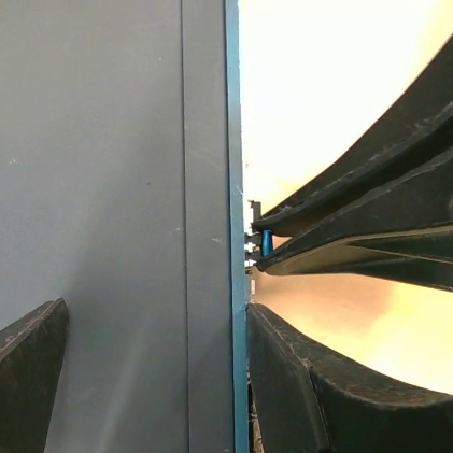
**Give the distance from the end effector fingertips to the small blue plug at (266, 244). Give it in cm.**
The gap is 4.9 centimetres.

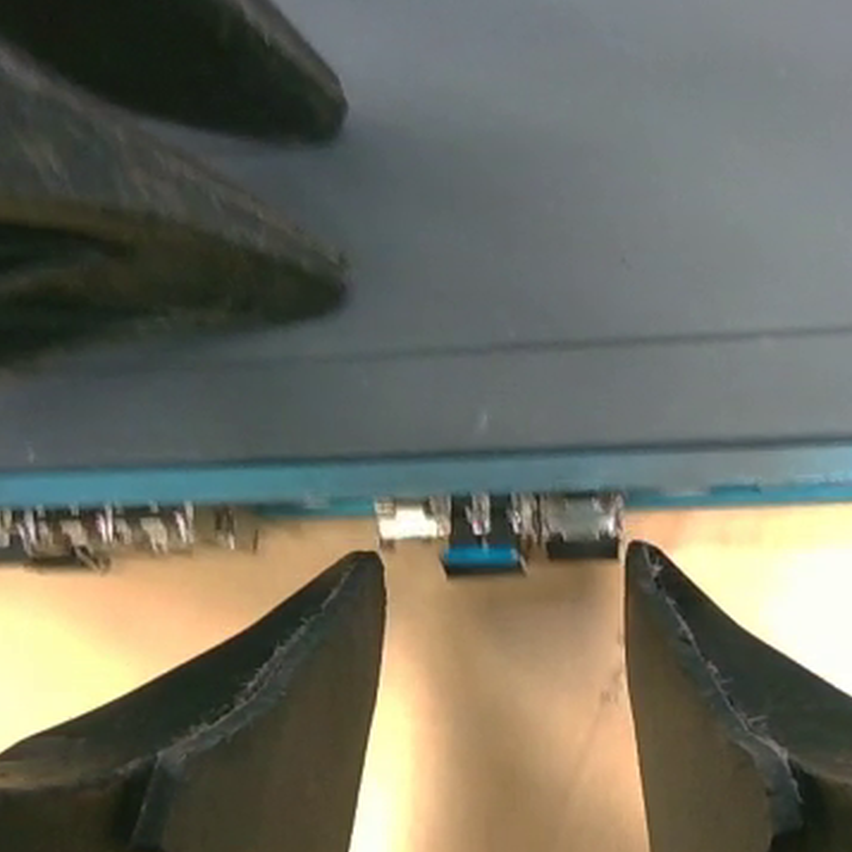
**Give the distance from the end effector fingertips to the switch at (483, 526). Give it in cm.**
The gap is 0.8 centimetres.

